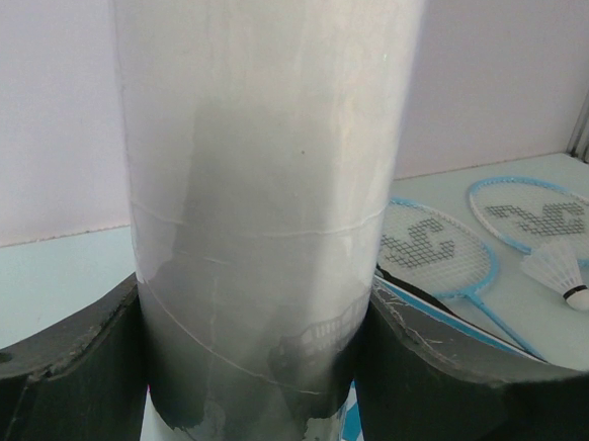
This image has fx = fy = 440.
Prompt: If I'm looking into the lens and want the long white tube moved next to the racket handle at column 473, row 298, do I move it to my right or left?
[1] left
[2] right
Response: [1]

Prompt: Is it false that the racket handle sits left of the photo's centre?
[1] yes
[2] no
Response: [1]

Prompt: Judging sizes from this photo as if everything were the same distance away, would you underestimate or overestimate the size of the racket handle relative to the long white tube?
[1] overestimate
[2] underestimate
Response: [2]

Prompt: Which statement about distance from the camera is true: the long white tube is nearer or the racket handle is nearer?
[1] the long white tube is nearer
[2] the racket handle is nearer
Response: [1]

